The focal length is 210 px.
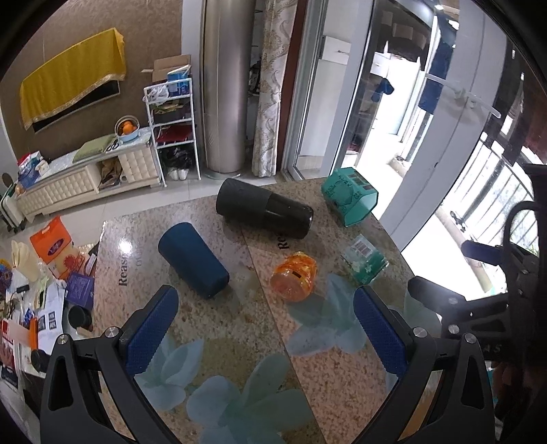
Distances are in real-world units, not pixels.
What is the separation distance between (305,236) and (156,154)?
141.4 cm

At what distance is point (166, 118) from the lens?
3.800 feet

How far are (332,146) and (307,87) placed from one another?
577mm

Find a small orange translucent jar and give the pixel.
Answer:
(293, 277)

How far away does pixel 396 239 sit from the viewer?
75.9 cm

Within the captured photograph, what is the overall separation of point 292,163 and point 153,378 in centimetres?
174.4

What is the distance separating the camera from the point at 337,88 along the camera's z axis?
51.31 inches

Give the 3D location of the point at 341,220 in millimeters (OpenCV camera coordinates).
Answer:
(158, -14, 445)

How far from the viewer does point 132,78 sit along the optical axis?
1.064m

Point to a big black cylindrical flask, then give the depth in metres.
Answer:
(264, 212), 0.366 metres

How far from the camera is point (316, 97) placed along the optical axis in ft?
4.352

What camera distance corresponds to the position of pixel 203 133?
148.0cm

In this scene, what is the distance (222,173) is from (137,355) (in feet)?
5.590

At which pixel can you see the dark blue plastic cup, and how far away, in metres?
[193,258], 0.293 metres

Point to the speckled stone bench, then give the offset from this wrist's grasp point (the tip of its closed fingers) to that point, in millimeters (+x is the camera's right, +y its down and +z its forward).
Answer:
[222, 342], offset (-69, 137, 144)

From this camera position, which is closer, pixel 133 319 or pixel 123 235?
pixel 133 319

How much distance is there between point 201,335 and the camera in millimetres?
276

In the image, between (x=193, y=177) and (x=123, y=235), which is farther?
(x=193, y=177)

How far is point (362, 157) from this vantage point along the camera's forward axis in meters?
1.797

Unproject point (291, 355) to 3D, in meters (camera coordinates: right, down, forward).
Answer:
(0.034, 0.192, 0.271)

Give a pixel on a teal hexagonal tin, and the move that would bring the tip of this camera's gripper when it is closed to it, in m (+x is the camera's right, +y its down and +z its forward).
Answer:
(349, 196), offset (0.158, -0.094, 0.258)

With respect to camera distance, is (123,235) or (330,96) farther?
(330,96)
